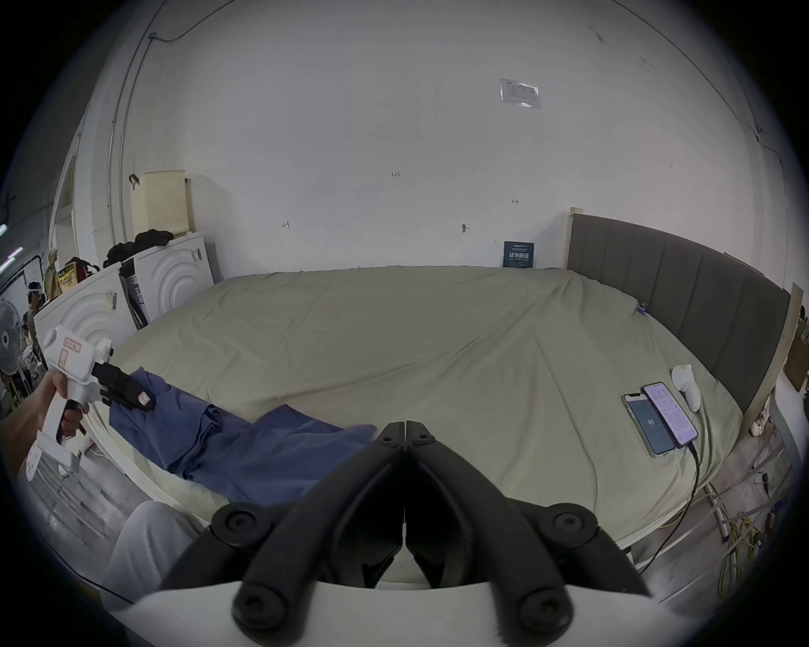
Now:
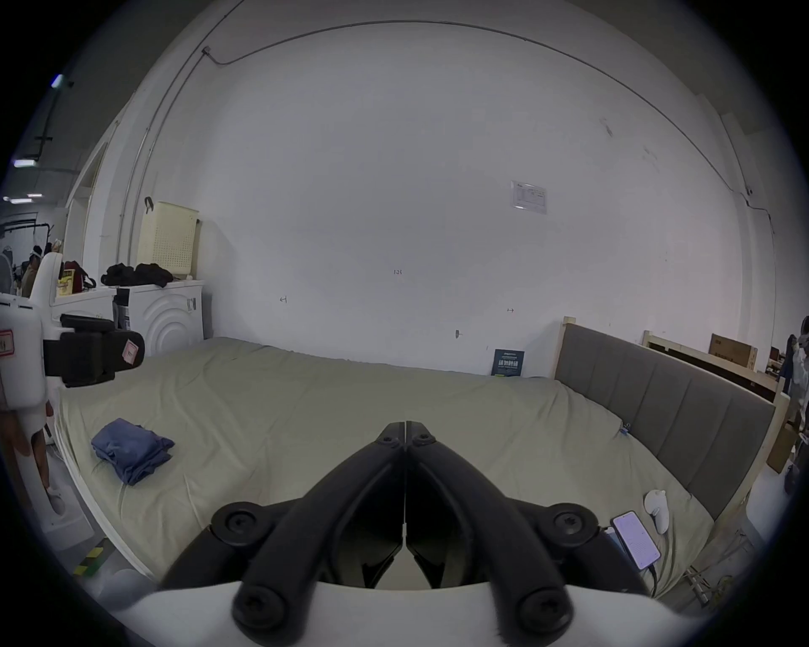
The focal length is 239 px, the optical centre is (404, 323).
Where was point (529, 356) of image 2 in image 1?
[539, 247]
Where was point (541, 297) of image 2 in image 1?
[545, 188]
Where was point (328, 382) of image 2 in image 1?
[340, 285]
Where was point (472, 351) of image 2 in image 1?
[481, 244]
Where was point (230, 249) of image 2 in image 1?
[224, 193]
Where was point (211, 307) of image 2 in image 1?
[216, 253]
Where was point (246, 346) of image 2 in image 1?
[257, 277]
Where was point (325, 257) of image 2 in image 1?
[320, 174]
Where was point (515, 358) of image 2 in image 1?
[525, 250]
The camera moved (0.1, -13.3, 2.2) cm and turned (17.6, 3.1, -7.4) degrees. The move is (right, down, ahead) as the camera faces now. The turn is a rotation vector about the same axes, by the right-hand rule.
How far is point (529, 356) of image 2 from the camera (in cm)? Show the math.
In image 1: (539, 247)
Lens distortion: too large to triangulate
Depth by eye ≈ 121.1 cm
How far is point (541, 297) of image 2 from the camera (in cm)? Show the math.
In image 1: (545, 188)
Lens distortion: too large to triangulate
Depth by eye ≈ 115.8 cm
